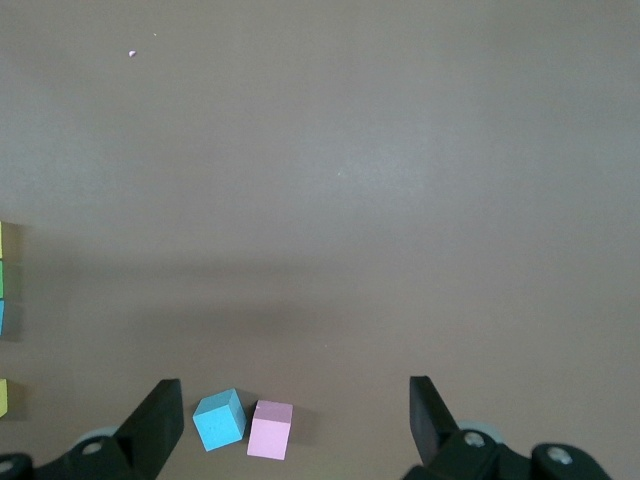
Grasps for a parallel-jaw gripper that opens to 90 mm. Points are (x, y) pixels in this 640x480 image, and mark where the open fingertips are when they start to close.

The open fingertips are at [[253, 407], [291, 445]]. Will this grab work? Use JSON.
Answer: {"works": true}

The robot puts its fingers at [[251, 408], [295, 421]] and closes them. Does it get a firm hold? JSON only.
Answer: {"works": true}

